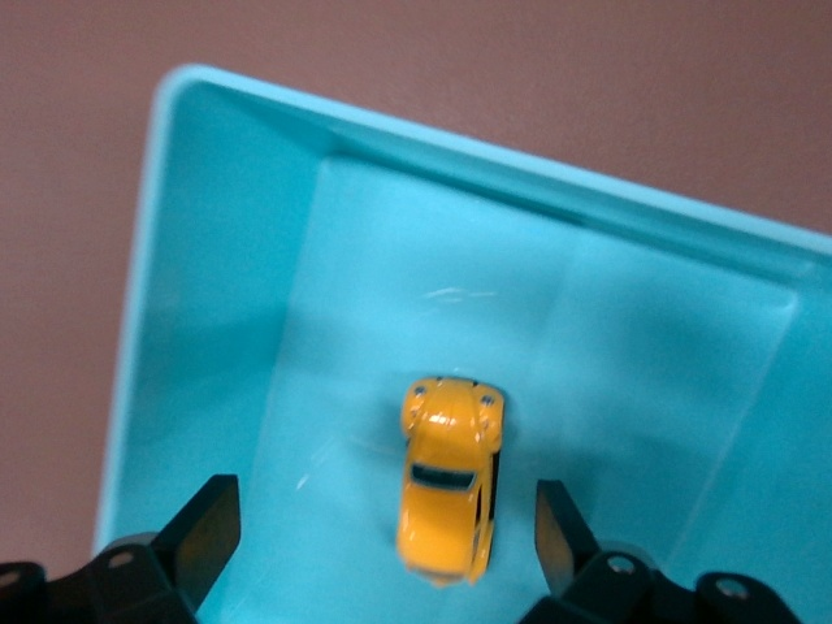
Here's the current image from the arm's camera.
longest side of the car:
0.097 metres
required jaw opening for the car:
0.044 metres
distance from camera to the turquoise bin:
0.253 metres
